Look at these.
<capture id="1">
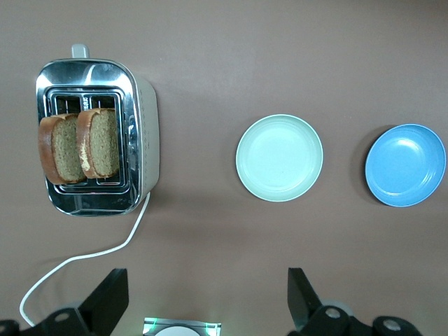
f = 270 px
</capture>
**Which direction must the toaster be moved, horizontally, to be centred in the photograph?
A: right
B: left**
A

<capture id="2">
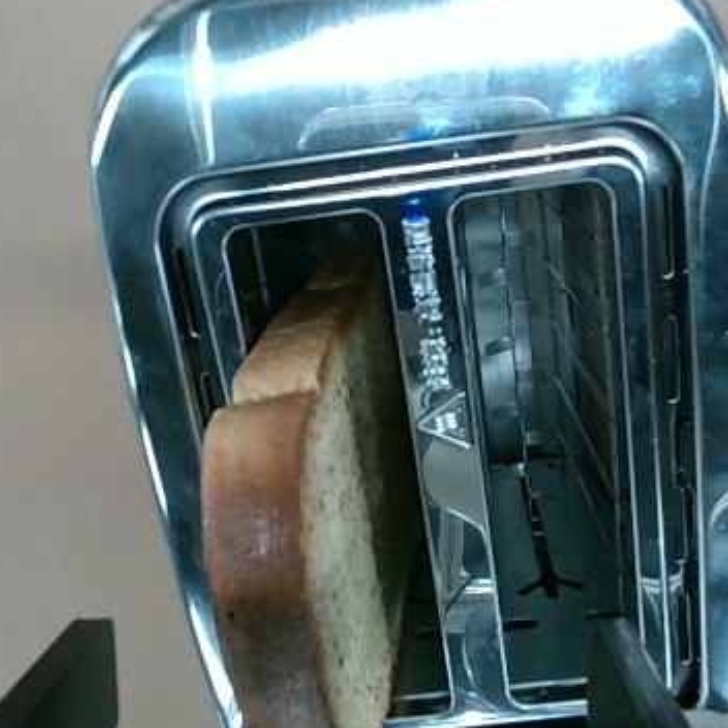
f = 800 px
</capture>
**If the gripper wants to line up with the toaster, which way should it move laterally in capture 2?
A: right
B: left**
A

